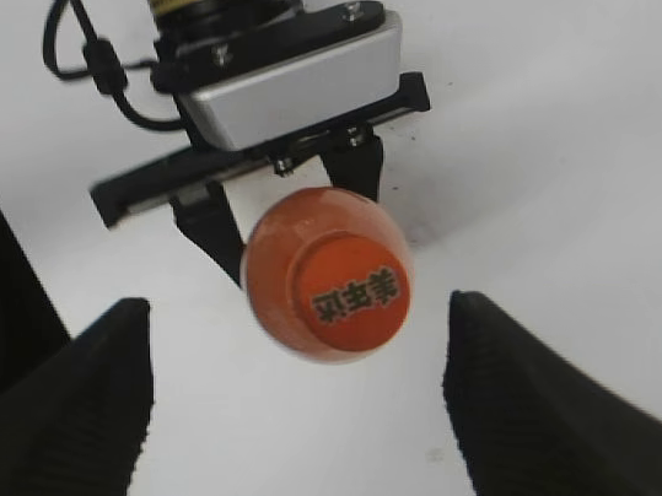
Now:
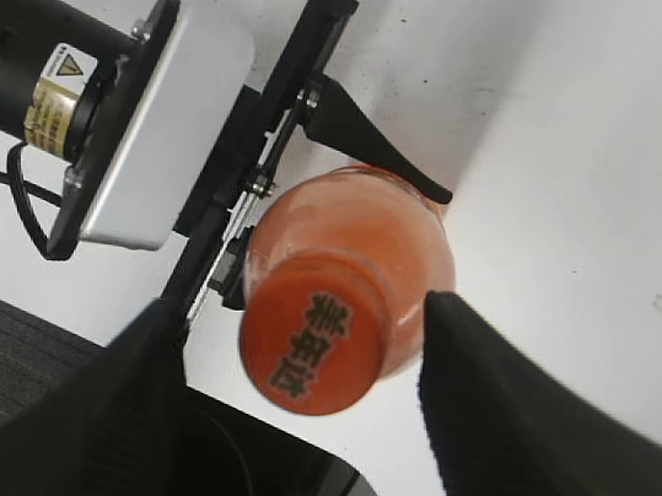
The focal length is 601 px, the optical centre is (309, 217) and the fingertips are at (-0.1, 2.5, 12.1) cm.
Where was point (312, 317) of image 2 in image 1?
[372, 280]
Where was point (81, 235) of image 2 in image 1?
[194, 95]
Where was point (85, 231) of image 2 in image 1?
[199, 96]
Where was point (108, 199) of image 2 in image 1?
[237, 91]
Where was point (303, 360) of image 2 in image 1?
[347, 301]
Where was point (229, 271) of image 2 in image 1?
[195, 202]
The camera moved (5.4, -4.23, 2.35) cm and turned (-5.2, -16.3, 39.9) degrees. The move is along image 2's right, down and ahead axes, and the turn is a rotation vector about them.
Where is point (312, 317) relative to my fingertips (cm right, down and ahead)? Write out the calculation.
Same point in image 1: (372, 280)
Lens distortion: small
Without the rotation = (372, 280) rotated by (5.2, 16.3, -39.9) degrees = (550, 112)
Disparity in x = 550 - 312 = 238 px
Pixels from centre = 550 - 309 = 241 px
Depth = (focal length × move right - pixels from centre × move ahead) / disparity = (601 × 5.4 - 241 × 2.35) / 238 = (3245.4 - 566.35) / 238 = 2679.05 / 238 = 11.3 cm
Right of the camera = (x - centre x) × depth / focal length = (312 - 309) × 11.3 / 601 = 0.1 cm
Down from the camera = (y - centre y) × depth / focal length = (317 - 217) × 11.3 / 601 = 1.9 cm
Offset = (right, down, depth) - fingertips = (0.1, 1.9, 11.3) - (-0.1, 2.5, 12.1) = (0.2, -0.6, -0.8) cm
Between the fingers? yes
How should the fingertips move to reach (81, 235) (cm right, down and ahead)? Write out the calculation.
Same point in image 1: (194, 95)
Lens distortion: small
Without the rotation = (194, 95) rotated by (5.2, 16.3, -39.9) degrees = (284, 91)
Disparity in x = 284 - 81 = 203 px
Pixels from centre = 284 - 309 = -25 px
Depth = (focal length × move right - pixels from centre × move ahead) / disparity = (601 × 5.4 - (-25) × 2.35) / 203 = (3245.4 - (-58.75)) / 203 = 3304.15 / 203 = 16.3 cm
Right of the camera = (x - centre x) × depth / focal length = (81 - 309) × 16.3 / 601 = -6.2 cm
Down from the camera = (y - centre y) × depth / focal length = (235 - 217) × 16.3 / 601 = 0.5 cm
Offset = (right, down, depth) - fingertips = (-6.2, 0.5, 16.3) - (-0.1, 2.5, 12.1) = (-6.1, -2.0, 4.2) cm
Between the fingers? no
